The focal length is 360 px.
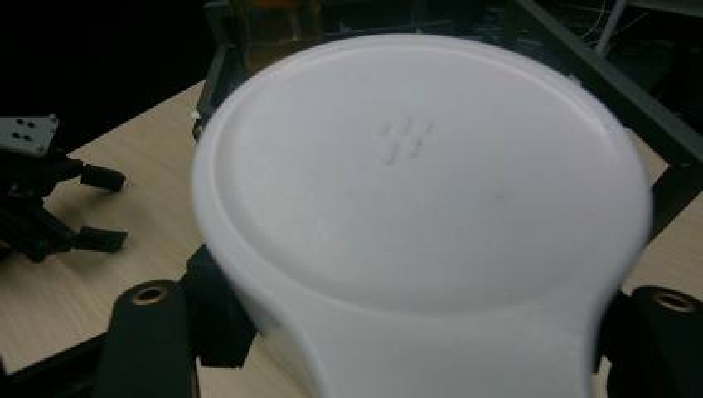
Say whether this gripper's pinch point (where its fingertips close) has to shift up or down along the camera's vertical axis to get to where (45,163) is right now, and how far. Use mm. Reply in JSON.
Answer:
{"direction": "up", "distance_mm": 39}

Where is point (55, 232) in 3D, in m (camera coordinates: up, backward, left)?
(-0.029, -0.301, 0.249)

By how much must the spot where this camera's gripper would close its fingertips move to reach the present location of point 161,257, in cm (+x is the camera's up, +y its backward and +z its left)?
(-5.0, -22.9, 18.9)

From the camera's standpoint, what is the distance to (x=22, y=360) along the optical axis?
282 millimetres

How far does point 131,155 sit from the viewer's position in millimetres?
449

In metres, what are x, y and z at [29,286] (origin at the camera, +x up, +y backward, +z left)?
(-0.080, -0.328, 0.295)

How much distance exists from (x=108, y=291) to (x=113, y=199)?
4.79 inches

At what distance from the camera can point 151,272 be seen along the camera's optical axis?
0.330 meters

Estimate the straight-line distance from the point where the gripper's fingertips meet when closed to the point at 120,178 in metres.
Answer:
0.387

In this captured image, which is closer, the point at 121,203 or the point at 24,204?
the point at 24,204

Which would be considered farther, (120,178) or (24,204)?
(120,178)

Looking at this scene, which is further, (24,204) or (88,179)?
(88,179)

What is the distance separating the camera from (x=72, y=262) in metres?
0.343

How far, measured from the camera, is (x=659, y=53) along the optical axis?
1.810m

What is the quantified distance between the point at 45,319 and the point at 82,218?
0.115 meters

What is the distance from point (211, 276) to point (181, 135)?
45.1 cm

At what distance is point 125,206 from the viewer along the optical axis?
38.9 centimetres

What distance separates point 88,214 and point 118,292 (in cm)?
12.0

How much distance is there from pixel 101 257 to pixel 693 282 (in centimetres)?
50.6

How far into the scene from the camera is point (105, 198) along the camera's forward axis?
40.0cm

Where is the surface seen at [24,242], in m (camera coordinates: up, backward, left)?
(-0.036, -0.287, 0.262)

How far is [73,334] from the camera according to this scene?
11.58 inches

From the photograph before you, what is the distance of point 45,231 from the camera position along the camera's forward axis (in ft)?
0.980

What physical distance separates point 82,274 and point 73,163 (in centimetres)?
11.4
